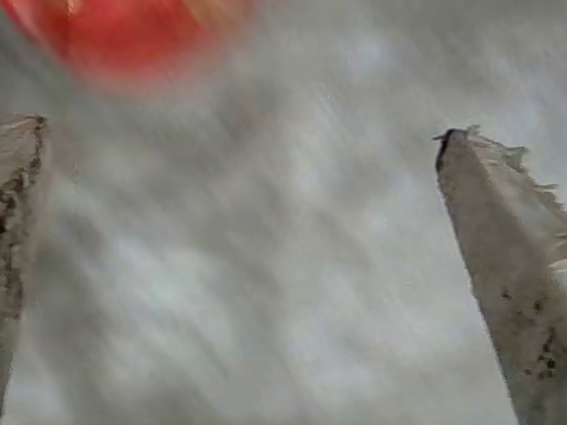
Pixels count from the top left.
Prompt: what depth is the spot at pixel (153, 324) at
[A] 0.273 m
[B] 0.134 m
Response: [A] 0.273 m

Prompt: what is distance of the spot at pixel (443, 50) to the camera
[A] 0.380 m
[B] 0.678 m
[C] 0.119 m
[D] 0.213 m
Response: [D] 0.213 m

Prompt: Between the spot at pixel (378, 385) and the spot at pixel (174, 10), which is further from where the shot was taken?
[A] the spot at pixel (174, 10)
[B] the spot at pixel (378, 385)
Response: [B] the spot at pixel (378, 385)

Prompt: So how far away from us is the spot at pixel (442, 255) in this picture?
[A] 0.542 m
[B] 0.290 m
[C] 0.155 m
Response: [B] 0.290 m

